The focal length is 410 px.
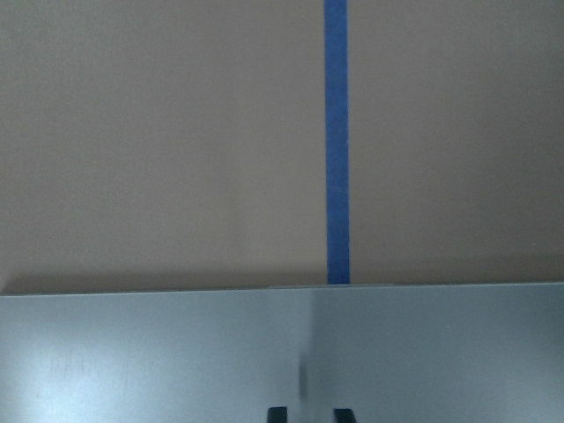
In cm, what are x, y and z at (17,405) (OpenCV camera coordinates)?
(-11.9, 8.6, 18.3)

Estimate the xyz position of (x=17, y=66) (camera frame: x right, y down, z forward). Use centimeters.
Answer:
(-11.8, -6.6, 18.1)

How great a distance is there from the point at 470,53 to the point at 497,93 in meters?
0.022

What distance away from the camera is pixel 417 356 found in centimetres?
18.1

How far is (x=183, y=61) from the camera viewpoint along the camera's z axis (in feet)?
0.593

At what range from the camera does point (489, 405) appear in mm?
181

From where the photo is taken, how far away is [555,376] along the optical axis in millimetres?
181

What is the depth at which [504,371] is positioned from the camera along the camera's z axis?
0.594 feet

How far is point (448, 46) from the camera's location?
0.590 ft

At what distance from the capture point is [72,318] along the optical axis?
18.2 cm

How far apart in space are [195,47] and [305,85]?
0.051 meters

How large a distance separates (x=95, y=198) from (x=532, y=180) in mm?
195

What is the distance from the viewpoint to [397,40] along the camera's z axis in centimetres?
18.0

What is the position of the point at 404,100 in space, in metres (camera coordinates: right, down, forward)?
(0.054, -0.050, 0.181)

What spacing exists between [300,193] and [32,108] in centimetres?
12.6

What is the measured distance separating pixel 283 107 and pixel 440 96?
6.9 centimetres

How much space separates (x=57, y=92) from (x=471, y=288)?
202mm

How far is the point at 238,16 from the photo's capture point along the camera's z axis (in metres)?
0.180
